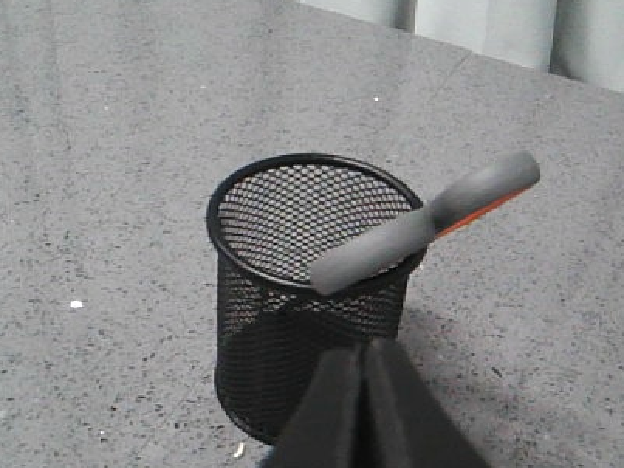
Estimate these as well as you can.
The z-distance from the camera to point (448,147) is 538 mm.
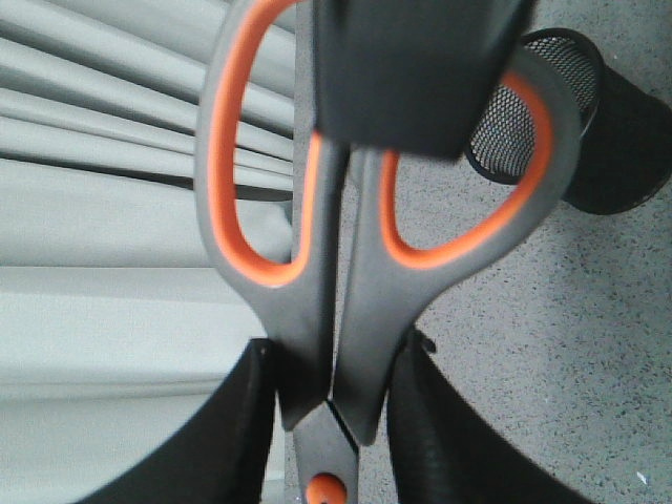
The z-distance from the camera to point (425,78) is 70 mm.
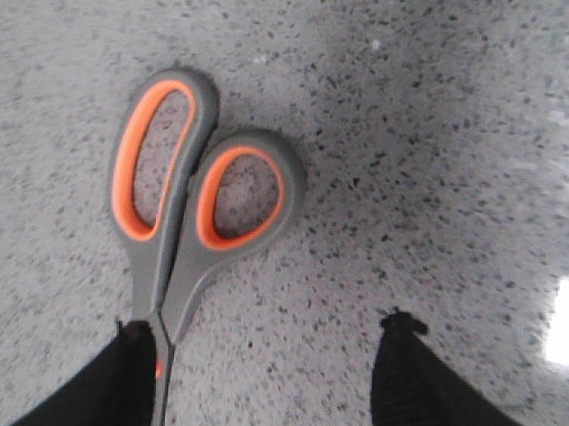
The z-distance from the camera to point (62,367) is 258 mm.
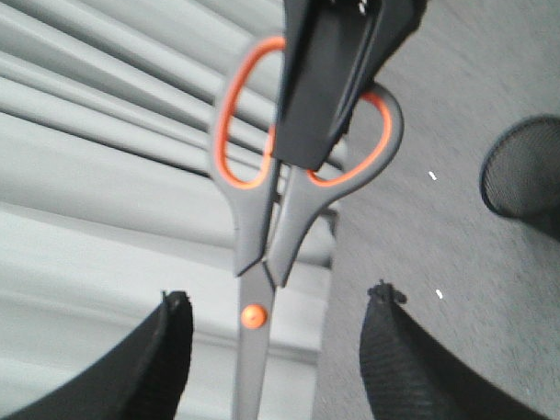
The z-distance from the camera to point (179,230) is 676 mm.
